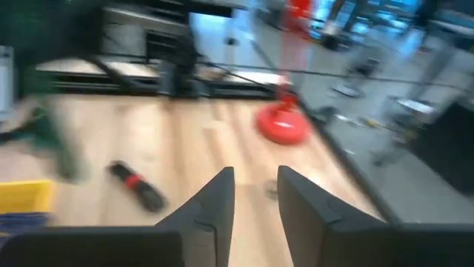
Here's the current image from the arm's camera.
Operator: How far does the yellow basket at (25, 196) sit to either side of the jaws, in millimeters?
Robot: It's 294 millimeters left.
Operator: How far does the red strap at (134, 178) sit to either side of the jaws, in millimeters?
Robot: It's 182 millimeters left.
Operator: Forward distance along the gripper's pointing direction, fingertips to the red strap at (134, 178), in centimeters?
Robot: Estimated 25.8 centimeters.
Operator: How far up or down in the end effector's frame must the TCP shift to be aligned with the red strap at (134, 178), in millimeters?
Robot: It's 155 millimeters down.
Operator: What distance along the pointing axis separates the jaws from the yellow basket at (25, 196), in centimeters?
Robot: The yellow basket at (25, 196) is 17.4 centimeters ahead.
